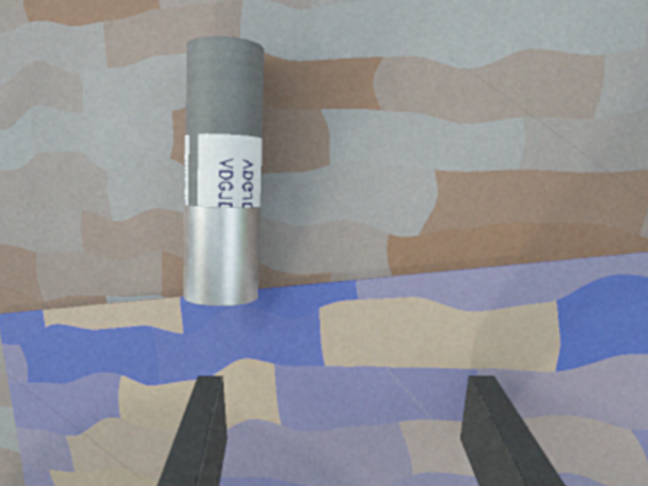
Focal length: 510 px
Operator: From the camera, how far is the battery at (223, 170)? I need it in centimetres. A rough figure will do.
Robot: 13 cm
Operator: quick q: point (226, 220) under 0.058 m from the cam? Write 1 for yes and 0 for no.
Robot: 0
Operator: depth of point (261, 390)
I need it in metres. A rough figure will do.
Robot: 0.16 m
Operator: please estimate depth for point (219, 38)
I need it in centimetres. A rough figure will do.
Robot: 13 cm
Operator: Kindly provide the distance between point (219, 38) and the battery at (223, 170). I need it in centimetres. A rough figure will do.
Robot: 3 cm
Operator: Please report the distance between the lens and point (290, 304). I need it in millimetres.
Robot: 151 mm
